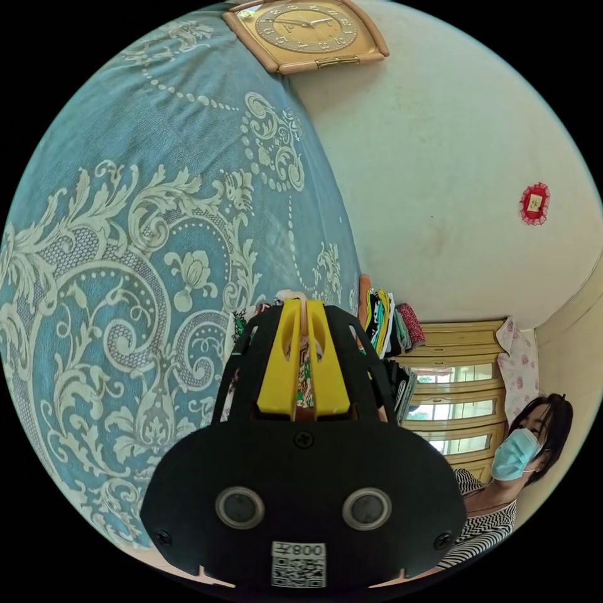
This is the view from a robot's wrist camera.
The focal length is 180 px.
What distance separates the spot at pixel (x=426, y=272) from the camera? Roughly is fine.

Around 1.02 meters.

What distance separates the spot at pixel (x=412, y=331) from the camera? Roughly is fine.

Around 1.25 meters.

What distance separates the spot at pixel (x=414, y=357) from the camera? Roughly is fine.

Around 1.57 meters.

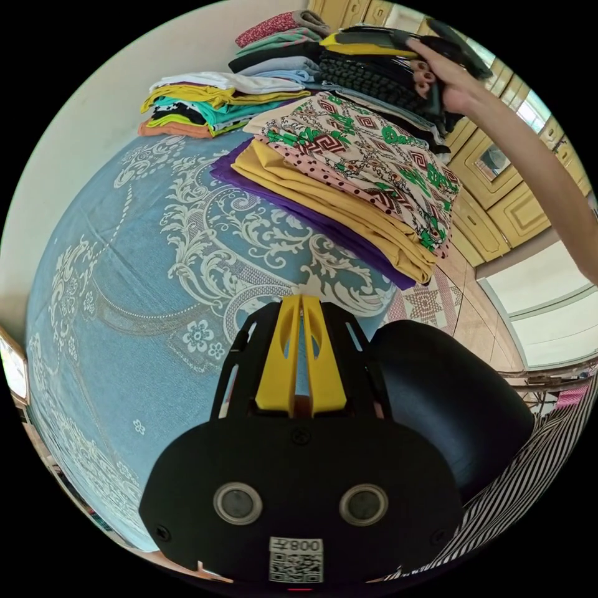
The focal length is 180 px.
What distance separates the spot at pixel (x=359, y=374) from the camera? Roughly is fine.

Around 0.07 meters.

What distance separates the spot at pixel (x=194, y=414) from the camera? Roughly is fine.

Around 0.16 meters.

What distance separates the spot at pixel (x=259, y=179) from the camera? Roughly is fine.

Around 0.22 meters.

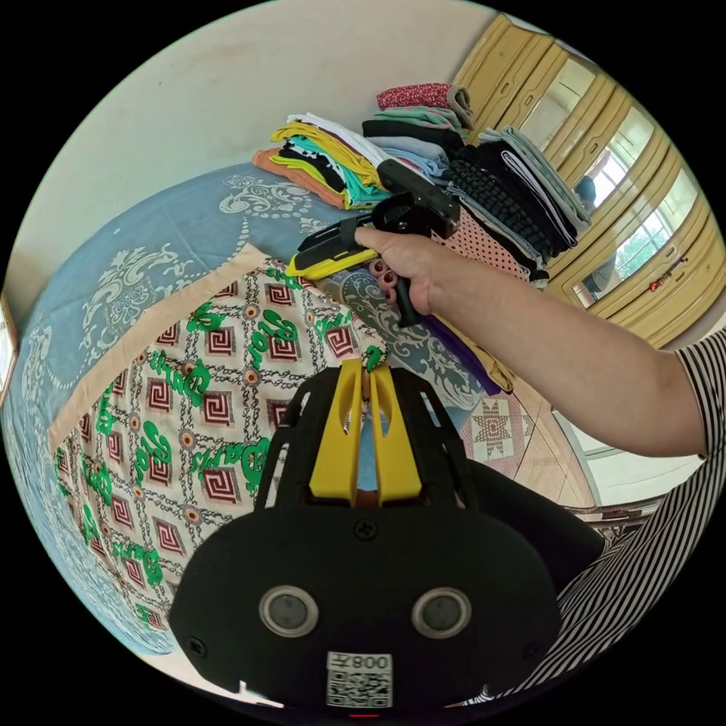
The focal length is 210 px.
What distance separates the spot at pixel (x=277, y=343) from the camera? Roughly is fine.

Around 0.26 meters.

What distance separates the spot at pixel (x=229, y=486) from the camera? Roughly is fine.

Around 0.19 meters.

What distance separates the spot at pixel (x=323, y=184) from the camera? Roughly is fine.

Around 0.41 meters.

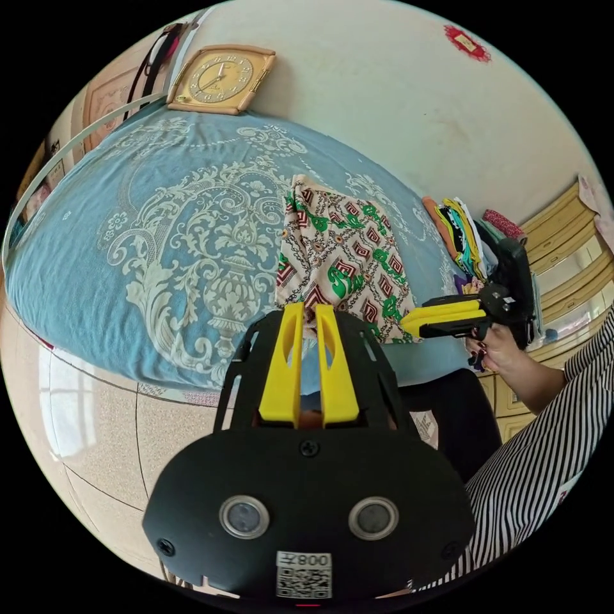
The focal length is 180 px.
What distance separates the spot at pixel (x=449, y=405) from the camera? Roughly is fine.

Around 0.39 meters.

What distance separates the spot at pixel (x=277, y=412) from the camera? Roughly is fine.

Around 0.06 meters.

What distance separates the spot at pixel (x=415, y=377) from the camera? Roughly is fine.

Around 0.33 meters.

